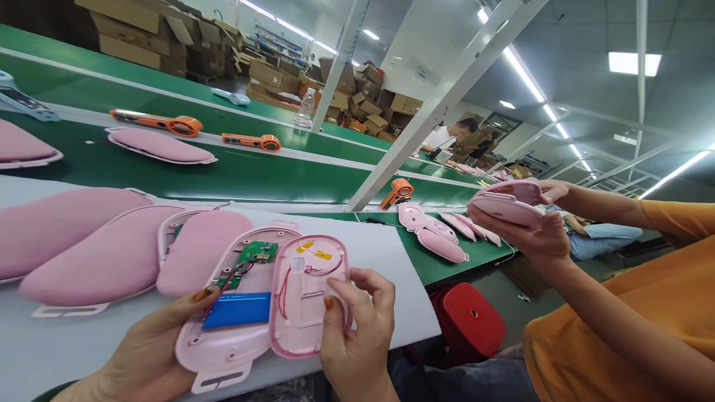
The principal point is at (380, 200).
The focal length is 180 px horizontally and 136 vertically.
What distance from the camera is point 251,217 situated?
13.77 inches

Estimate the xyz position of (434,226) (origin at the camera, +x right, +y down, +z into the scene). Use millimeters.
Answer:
(190, 123, 627)

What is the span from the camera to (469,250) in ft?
2.20

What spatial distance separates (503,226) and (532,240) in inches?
1.75

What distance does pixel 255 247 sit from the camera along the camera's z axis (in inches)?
8.94

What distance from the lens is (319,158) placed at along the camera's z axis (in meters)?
0.67

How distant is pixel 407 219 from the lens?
603 millimetres

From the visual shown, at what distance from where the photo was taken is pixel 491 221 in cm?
27.0

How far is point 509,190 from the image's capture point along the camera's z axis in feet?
0.90

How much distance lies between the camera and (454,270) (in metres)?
0.54

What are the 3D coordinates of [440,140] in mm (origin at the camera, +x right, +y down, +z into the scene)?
(670, -899, 1992)

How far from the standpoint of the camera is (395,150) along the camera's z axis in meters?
0.39

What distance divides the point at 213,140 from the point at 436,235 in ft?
2.62

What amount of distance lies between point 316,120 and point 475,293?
1.40 meters

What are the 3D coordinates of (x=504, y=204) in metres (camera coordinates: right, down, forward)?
(0.166, 0.007, 0.238)

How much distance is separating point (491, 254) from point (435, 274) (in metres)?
0.37

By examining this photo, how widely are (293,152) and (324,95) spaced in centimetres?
46.3

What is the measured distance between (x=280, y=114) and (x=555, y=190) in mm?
1437
